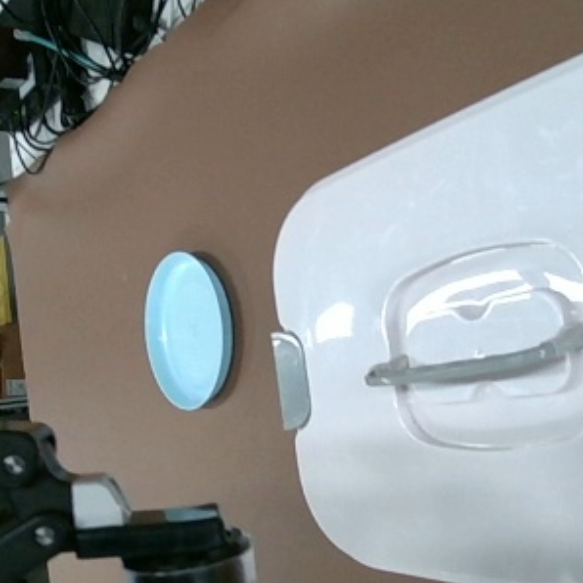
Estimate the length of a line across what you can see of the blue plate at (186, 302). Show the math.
Real span ≈ 18.4 cm
Opposite edges: (188, 255), (188, 409)
Span in pixels = 409 − 255 = 154 px
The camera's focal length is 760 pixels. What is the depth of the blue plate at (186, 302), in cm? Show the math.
Distance = focal length × real span / span in pixels = 760 × 18.4 / 154 = 90.8 cm
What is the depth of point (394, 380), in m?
0.408
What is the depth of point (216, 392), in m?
0.855
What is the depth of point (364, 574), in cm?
68.5
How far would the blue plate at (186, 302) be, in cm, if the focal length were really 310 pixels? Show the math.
Distance = focal length × real span / span in pixels = 310 × 18.4 / 154 = 37.0 cm
